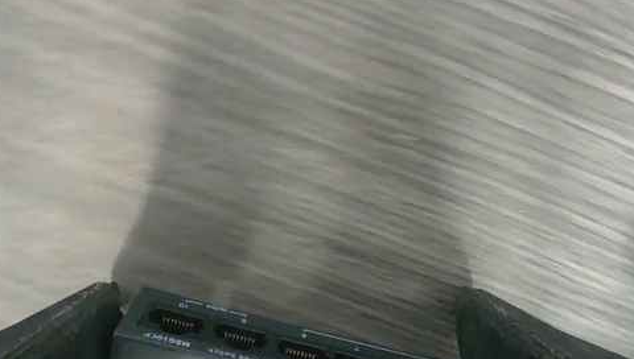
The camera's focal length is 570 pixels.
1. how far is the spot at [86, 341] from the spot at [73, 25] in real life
about 7.2 cm
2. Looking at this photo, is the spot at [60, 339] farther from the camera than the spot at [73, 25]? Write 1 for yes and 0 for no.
0
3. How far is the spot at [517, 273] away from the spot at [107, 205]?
about 10.8 cm
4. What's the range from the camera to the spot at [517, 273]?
about 15.0 cm
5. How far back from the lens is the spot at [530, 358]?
about 10.0 cm
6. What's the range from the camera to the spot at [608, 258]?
about 14.9 cm
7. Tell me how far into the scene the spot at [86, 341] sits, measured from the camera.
about 11.9 cm
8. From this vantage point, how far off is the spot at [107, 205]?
about 14.4 cm
